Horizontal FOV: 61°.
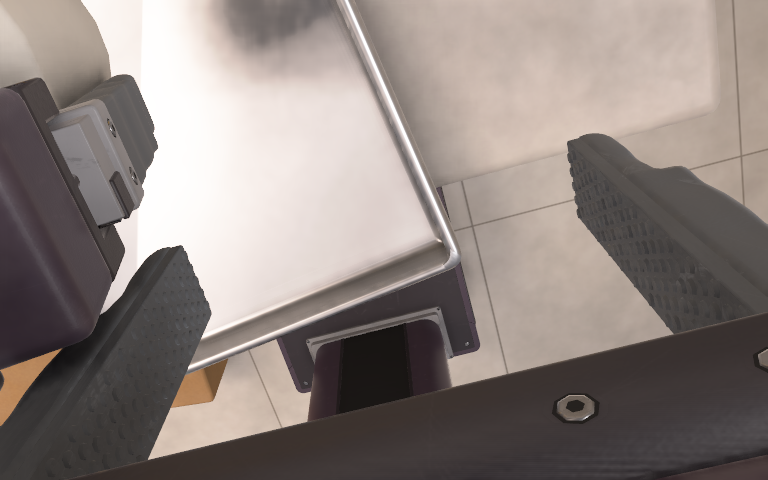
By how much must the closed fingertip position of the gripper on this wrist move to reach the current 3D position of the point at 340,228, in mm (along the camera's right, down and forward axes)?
(-28, -5, 241)

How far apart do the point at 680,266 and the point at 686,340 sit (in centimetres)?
4.5

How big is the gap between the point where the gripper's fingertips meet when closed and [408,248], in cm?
24.9

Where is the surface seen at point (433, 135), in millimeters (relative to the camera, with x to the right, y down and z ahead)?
(31, -66, 412)

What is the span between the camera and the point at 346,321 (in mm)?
1280

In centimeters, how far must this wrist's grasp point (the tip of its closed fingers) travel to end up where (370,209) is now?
23.7

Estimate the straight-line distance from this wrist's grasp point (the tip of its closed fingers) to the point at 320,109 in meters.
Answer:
0.227

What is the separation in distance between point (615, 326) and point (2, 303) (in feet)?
5.276

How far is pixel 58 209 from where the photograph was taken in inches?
5.02

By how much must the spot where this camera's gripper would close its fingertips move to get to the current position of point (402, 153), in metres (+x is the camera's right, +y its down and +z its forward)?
(0.013, -0.052, 0.221)

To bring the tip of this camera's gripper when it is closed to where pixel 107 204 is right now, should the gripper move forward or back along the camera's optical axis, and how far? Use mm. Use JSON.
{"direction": "back", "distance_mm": 34}

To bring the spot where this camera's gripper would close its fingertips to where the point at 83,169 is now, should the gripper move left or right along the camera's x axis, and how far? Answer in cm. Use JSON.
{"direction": "left", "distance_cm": 6.8}

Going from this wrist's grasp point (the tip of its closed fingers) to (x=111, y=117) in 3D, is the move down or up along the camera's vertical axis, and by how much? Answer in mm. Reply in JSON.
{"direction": "up", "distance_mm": 30}

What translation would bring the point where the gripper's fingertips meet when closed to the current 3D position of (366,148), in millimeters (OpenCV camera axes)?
(-10, -55, 220)

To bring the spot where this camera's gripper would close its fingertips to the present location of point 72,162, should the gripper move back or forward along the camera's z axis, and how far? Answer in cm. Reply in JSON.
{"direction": "back", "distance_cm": 3.9}

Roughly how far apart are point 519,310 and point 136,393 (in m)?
1.474

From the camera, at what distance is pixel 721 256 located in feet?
0.342

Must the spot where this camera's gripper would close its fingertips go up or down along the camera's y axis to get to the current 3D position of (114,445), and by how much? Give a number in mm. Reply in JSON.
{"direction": "down", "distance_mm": 43}

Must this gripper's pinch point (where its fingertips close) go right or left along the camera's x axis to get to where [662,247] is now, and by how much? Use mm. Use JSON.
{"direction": "right", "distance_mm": 53}

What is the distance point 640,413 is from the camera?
0.064 meters
